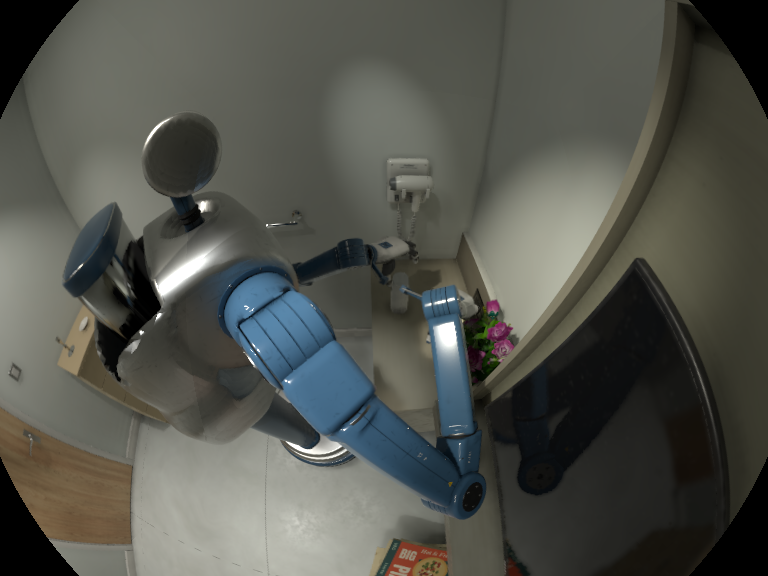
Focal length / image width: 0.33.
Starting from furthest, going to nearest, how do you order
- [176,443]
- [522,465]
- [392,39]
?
[176,443] → [392,39] → [522,465]

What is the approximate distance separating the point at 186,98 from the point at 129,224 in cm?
89.2

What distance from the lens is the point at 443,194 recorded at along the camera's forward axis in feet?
3.339

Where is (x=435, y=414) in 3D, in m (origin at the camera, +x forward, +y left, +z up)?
(0.769, -0.174, -0.427)

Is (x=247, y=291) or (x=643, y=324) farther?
(x=247, y=291)

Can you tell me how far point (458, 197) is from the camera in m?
1.030

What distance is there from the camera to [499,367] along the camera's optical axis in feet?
1.769

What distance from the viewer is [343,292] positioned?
4.877 feet

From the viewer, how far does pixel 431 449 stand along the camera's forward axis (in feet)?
1.204

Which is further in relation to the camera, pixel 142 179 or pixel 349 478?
pixel 349 478

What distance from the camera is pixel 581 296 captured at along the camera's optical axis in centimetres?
31.7

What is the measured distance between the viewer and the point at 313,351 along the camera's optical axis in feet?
1.014

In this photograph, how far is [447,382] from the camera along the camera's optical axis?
0.482m

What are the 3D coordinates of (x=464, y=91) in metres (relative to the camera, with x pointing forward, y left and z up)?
(0.673, -0.285, 0.695)

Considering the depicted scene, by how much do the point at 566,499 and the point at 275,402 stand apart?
2.730ft

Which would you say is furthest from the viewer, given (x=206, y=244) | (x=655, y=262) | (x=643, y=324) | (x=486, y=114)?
(x=486, y=114)

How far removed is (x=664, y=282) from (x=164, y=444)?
2575 mm

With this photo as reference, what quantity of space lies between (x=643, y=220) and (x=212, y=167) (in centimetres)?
55.3

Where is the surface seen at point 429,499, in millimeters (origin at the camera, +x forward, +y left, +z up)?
(344, -83, -388)

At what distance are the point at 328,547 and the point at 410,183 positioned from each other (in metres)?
1.952

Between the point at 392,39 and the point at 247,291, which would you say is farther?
the point at 392,39

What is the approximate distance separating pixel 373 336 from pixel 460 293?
0.443 m

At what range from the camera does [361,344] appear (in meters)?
1.827
